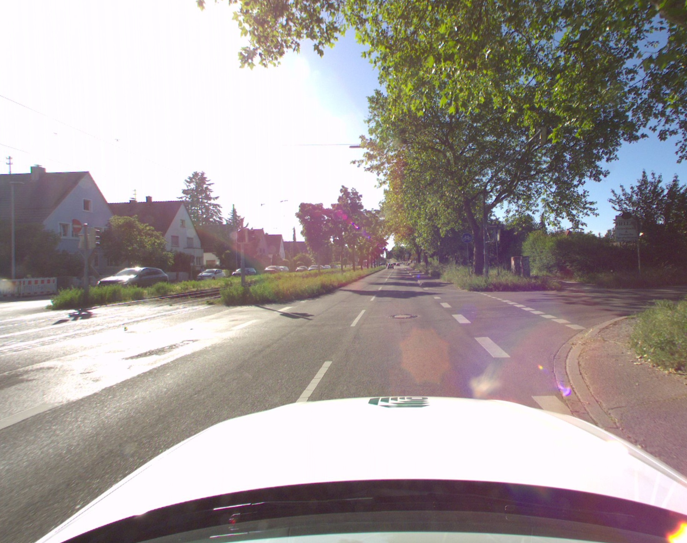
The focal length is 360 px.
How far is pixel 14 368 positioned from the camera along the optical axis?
619 centimetres

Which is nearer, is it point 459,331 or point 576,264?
point 459,331

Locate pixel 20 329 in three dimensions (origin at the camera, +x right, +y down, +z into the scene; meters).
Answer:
(-7.83, 1.38, 10.26)

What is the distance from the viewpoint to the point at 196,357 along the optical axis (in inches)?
251

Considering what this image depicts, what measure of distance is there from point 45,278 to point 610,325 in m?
30.7

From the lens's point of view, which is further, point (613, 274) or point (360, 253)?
point (360, 253)

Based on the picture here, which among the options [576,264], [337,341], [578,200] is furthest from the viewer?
[578,200]

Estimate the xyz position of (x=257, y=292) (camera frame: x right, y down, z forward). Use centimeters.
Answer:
(-332, 81, 1535)

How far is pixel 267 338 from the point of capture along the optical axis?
7567mm

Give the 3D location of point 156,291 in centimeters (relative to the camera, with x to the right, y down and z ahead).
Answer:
(-1034, 108, 2239)

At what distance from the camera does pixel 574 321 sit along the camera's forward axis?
7.59 metres

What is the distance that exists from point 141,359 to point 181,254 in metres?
42.5

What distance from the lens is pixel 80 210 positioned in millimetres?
38824

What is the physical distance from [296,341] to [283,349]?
0.59 metres

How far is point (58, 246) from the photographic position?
36630 mm

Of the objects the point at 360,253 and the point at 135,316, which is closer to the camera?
the point at 135,316

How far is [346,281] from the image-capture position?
92.5ft

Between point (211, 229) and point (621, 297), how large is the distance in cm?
6734

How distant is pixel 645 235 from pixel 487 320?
46.8 ft

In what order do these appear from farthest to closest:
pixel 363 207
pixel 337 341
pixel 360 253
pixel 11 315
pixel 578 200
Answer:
pixel 360 253
pixel 363 207
pixel 578 200
pixel 11 315
pixel 337 341

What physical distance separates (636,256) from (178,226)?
53319mm

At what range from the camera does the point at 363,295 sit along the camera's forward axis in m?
17.3

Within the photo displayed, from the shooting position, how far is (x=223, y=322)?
10.3 meters
